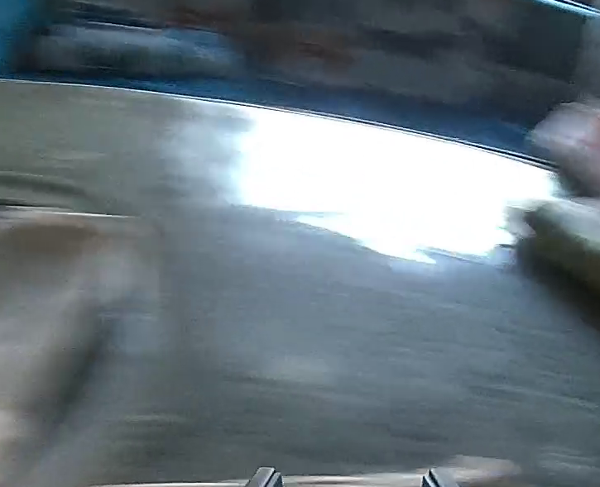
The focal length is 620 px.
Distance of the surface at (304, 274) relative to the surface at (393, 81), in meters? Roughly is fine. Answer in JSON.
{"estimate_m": 1.44}
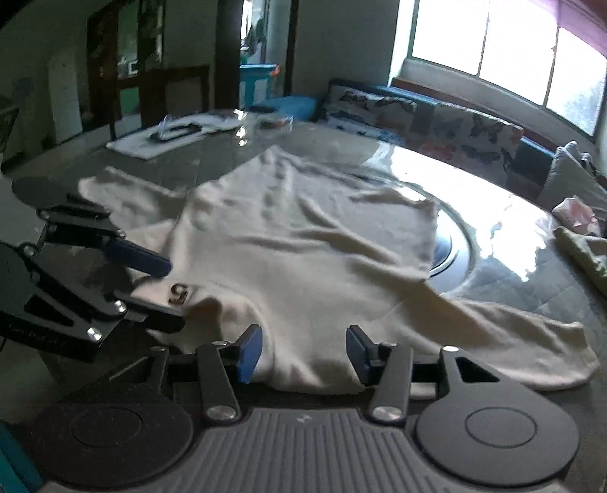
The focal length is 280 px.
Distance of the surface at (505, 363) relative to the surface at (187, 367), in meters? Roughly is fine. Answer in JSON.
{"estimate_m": 0.22}
